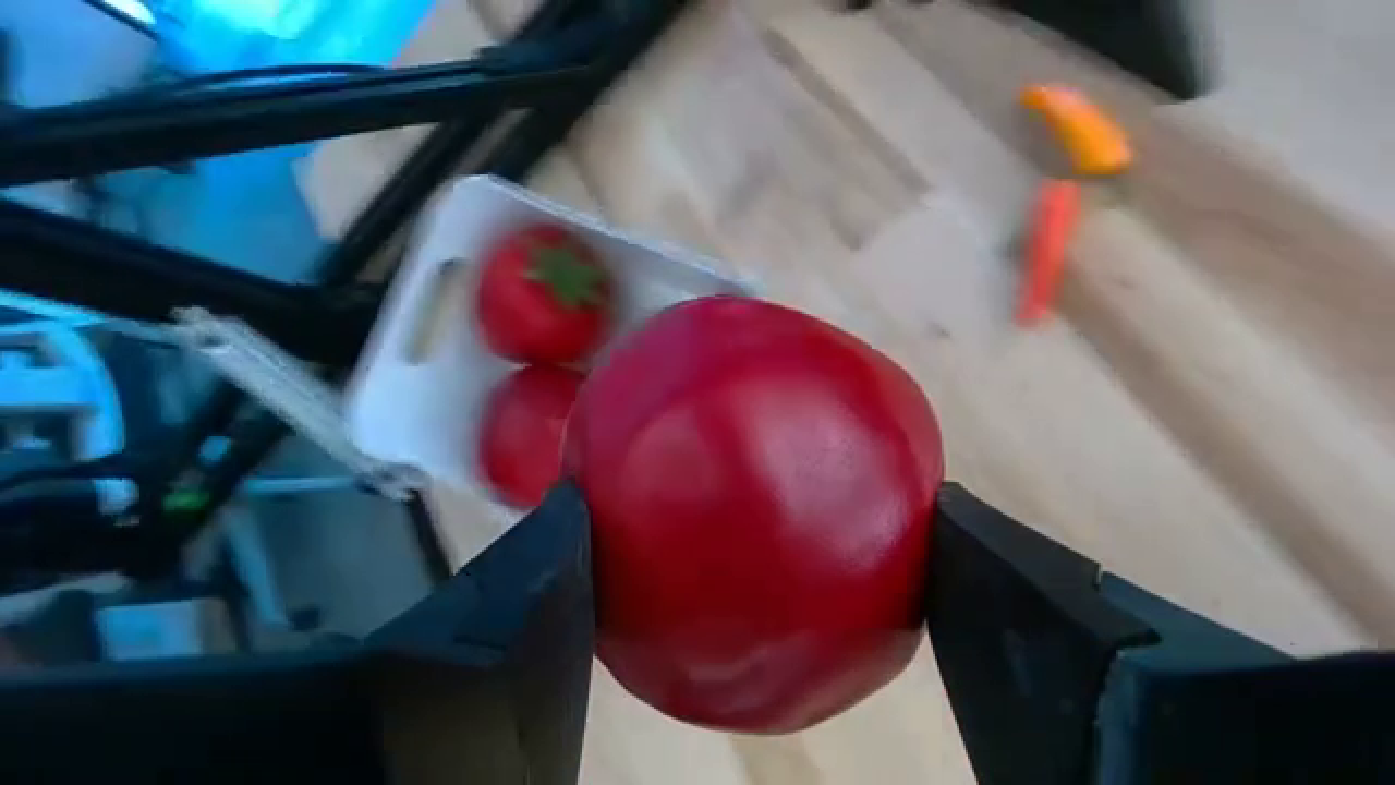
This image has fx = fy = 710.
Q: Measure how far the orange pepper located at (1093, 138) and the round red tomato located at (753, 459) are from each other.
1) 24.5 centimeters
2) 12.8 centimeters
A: 1)
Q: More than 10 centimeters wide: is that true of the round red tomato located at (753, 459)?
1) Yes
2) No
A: 2)
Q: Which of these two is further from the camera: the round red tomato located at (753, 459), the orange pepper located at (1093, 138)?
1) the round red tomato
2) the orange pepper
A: 2)
